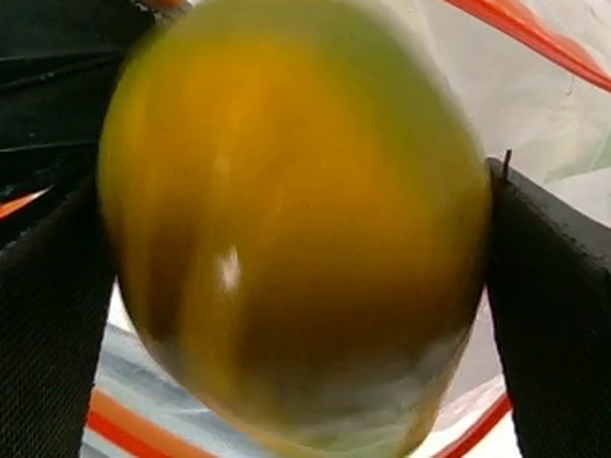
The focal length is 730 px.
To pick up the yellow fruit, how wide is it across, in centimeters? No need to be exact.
About 7 cm

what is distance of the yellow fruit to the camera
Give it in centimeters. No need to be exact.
About 12 cm

